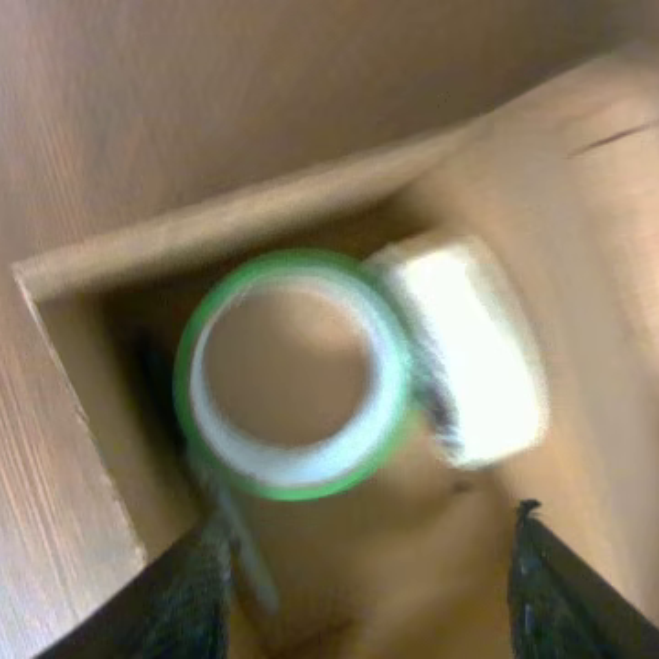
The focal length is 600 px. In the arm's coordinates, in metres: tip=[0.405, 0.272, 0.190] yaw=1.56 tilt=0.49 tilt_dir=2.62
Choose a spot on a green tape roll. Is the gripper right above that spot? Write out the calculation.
Green tape roll: at (290, 475)
Spot straight below the gripper: (270, 399)
Offset right in the picture ≈ 0.005 m
Offset up in the picture ≈ -0.029 m
Picture right, in the arm's axes = (cos(yaw), sin(yaw)) = (cos(1.56), sin(1.56)) = (0.011, 1.000)
Picture up, in the arm's axes = (-sin(yaw), cos(yaw)) = (-1.000, 0.011)
Move = offset right · picture right + offset up · picture up = 0.005 · (0.011, 1.000) + (-0.029) · (-1.000, 0.011) = (0.029, 0.005) m
Goal = tip + move = (0.405, 0.272) + (0.029, 0.005) = (0.434, 0.277) m
Distance to move = √(0.029² + 0.005²) = 0.029 m
Lined up (within 0.02 m)? 0.029 ≥ 0.02, so no
